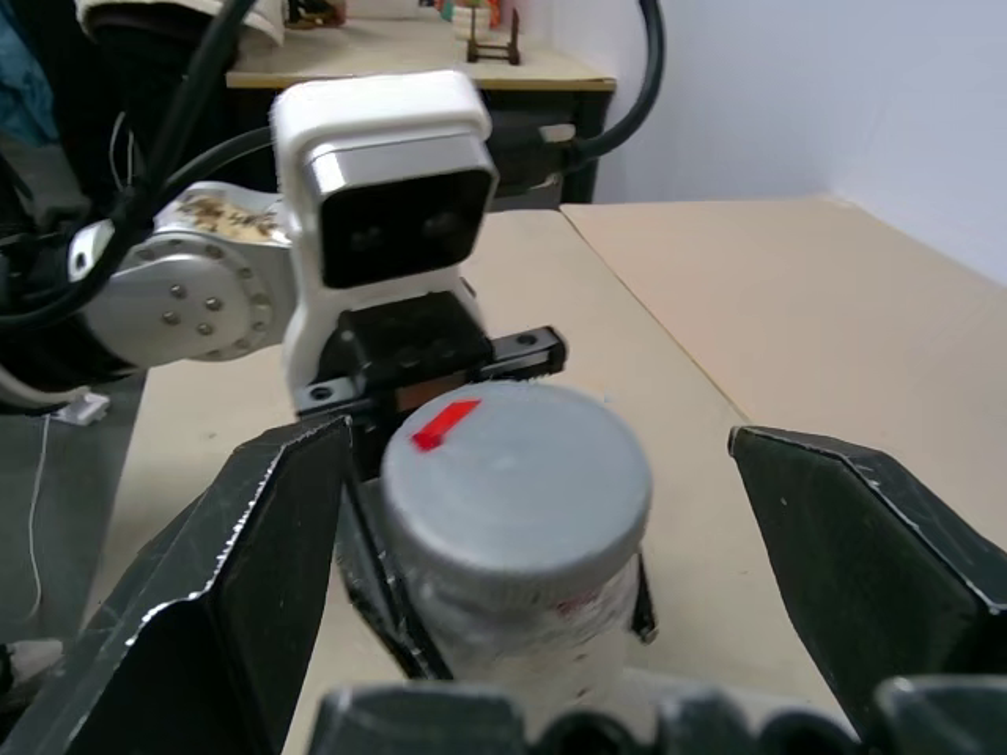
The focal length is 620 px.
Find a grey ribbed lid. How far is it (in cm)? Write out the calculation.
Pixel: (526, 510)
Edges: (384, 494), (650, 494)
Apparent size = 650 − 384 = 266 px
Real size ≈ 4.6 cm
Distance = focal length × real size / apparent size = 620 × 4.6 / 266 = 10.7 cm
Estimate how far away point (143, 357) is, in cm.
23.9
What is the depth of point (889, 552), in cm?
6.8
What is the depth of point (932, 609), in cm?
6.2
